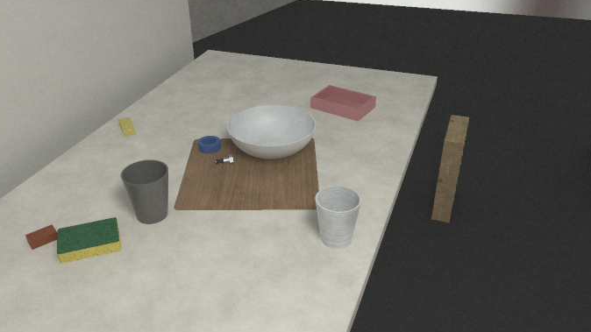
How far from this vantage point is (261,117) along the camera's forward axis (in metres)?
1.254

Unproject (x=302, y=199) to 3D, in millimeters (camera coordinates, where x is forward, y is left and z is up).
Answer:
(1040, -12, -65)

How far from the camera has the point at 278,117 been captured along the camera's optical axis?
1257 millimetres

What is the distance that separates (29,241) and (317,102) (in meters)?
0.750

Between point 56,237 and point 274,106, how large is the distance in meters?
0.566

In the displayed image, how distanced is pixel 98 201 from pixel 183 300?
0.336 metres

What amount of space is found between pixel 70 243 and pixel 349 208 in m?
0.481

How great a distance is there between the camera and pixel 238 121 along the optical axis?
1.217m

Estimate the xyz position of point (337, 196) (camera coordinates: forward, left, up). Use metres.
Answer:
(0.932, -0.072, -0.053)

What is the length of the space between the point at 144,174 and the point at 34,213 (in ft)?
0.758

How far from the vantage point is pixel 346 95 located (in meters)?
1.403

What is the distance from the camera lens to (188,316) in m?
0.788

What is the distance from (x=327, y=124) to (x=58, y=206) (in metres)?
0.637

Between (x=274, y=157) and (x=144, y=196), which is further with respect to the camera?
(x=274, y=157)

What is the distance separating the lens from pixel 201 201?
3.384 feet

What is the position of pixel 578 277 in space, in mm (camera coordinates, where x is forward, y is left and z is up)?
(2096, -1066, -420)

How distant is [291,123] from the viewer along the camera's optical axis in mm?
1247

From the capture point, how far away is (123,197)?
3.425 ft

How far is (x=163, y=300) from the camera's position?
2.675 ft
